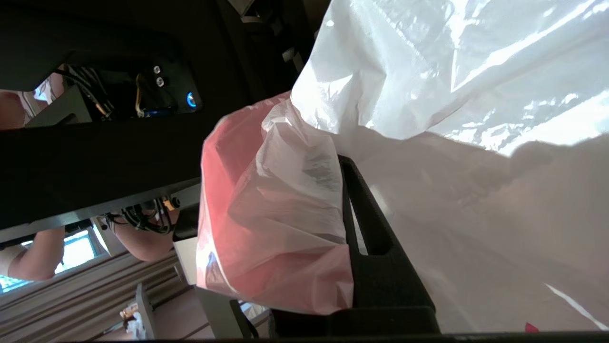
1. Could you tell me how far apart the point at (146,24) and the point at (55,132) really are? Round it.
11 cm
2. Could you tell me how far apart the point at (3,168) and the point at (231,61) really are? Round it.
19 cm
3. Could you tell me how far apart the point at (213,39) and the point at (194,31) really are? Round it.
2 cm
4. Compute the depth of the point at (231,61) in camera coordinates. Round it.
28 cm
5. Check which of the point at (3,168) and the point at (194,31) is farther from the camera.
the point at (194,31)
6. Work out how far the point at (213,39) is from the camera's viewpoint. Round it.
26 cm
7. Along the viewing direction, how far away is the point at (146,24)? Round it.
21 cm
